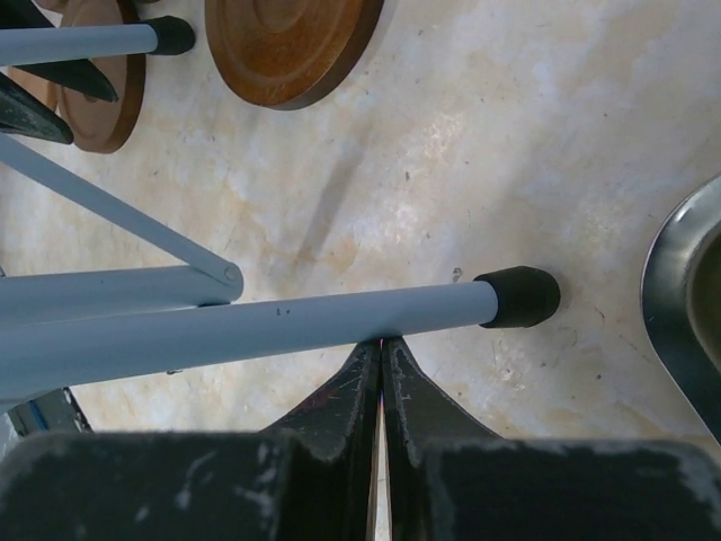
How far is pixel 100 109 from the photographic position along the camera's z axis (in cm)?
33.6

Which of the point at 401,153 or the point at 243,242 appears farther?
the point at 243,242

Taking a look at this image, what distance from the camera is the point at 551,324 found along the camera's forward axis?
0.160 m

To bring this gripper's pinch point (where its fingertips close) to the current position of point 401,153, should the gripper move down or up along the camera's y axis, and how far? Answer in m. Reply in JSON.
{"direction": "up", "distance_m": 0.068}

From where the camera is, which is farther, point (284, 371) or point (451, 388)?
point (284, 371)

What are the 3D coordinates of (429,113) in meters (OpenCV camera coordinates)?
(0.027, -0.060, 0.185)

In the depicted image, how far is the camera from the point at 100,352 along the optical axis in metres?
0.097

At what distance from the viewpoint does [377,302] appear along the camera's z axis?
0.128m

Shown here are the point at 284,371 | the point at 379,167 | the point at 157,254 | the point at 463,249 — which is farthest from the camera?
the point at 157,254

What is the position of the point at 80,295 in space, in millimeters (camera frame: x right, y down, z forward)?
(-99, 9, 179)

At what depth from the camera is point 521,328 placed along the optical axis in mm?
167

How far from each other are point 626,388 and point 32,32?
0.862ft

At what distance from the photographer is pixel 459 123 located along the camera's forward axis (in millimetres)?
178

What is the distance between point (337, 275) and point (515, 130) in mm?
100

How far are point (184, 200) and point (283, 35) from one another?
0.399ft

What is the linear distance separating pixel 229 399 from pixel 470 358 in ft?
0.523

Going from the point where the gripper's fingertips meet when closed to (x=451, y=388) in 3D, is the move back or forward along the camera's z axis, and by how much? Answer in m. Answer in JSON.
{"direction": "forward", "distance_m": 0.039}

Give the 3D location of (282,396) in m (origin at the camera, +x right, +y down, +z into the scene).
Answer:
(-0.040, 0.064, 0.253)

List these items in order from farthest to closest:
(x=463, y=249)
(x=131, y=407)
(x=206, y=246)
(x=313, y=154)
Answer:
(x=131, y=407) > (x=206, y=246) > (x=313, y=154) > (x=463, y=249)

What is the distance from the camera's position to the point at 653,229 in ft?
0.454

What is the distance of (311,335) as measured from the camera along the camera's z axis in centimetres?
11.8

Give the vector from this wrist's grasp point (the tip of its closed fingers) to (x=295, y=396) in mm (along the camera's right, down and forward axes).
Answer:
(-39, 42, 98)

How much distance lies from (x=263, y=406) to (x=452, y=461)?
0.246m

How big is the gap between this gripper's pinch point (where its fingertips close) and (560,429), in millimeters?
71

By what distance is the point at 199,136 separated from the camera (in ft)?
0.928

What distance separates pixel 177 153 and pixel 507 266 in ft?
0.713

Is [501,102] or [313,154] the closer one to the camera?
[501,102]
